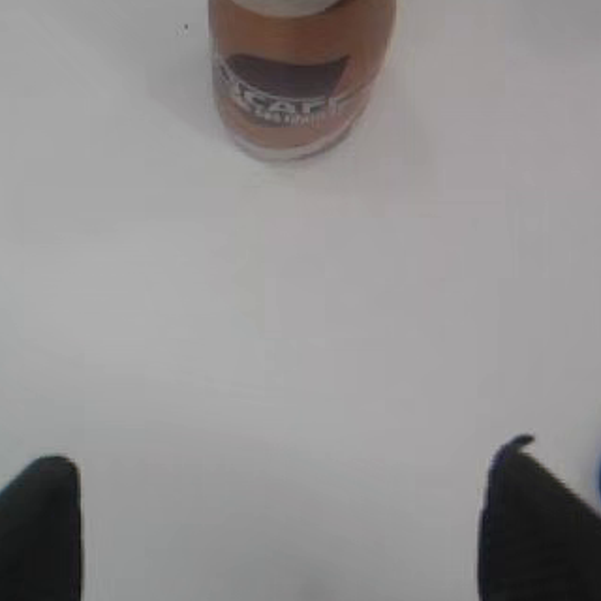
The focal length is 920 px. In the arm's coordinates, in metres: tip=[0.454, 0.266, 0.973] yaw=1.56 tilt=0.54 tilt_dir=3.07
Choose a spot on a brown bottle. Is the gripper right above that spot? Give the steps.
Brown bottle: at (299, 17)
Where the gripper would land: (255, 469)
Error right in the image ~ 0.009 m
Error up in the image ~ 0.120 m
Image right, in the arm's axes = (cos(yaw), sin(yaw)) = (cos(1.56), sin(1.56)) = (0.011, 1.000)
Image up, in the arm's axes = (-sin(yaw), cos(yaw)) = (-1.000, 0.011)
Move = error right * image right + error up * image up = 0.009 * (0.011, 1.000) + 0.120 * (-1.000, 0.011) = (-0.120, 0.010) m
Target = tip + move = (0.454, 0.266) + (-0.120, 0.010) = (0.334, 0.276) m
Distance to move = sqrt((-0.120)**2 + 0.010**2) = 0.120 m
Lined up (within 0.02 m)? 0.120 >= 0.02, so no
